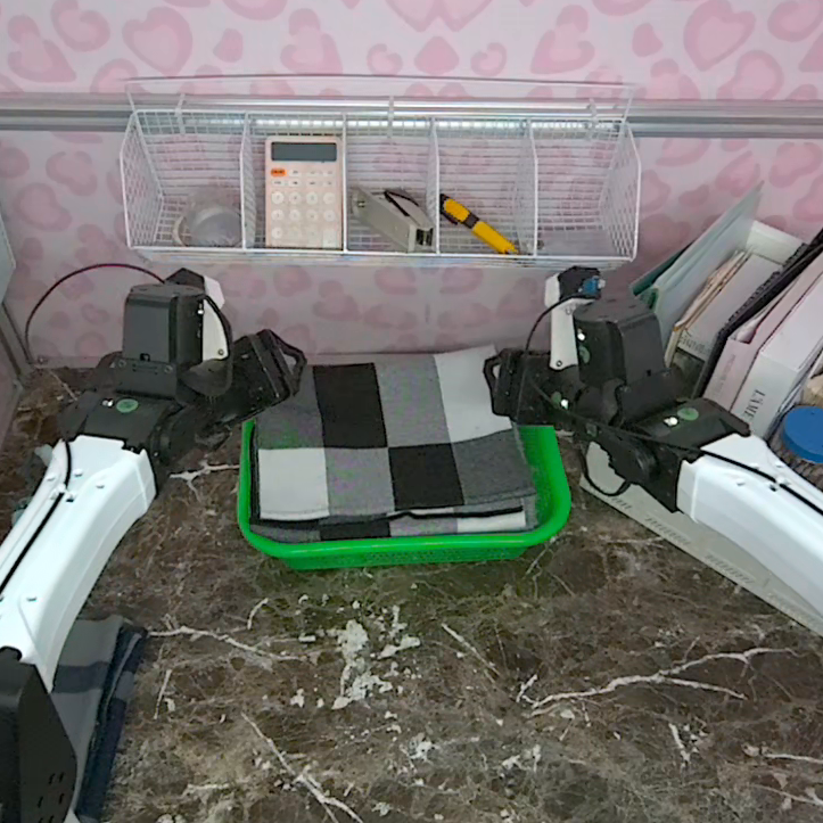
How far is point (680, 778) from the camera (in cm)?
85.7
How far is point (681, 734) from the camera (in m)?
0.887
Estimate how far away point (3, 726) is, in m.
0.444
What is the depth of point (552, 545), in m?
1.032
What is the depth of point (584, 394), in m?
0.736
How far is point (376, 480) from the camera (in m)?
0.979
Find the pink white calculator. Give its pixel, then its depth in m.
(294, 216), 0.970 m
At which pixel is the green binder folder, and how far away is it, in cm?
(668, 287), 86.0 cm
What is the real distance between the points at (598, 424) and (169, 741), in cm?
55.1
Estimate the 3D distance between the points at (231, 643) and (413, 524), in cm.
24.6
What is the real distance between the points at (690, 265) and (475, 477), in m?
0.321
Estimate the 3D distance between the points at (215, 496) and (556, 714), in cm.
48.9
